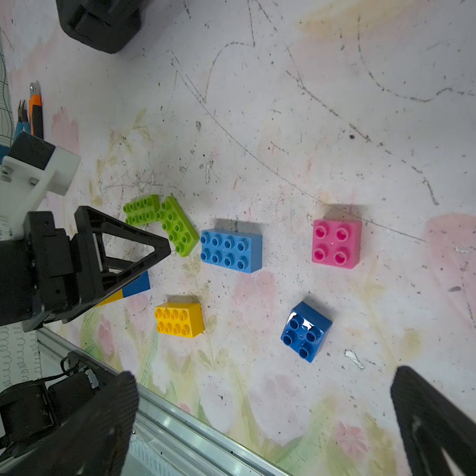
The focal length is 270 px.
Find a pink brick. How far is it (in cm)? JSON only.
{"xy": [336, 242], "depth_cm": 19.8}
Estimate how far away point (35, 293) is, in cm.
18.2
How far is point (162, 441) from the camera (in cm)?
39.1
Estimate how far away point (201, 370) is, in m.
0.33
